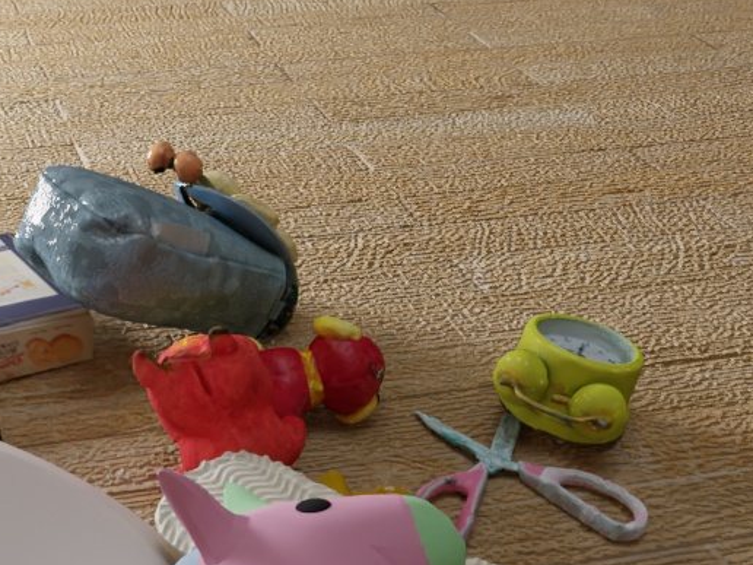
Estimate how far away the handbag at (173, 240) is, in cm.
90.4
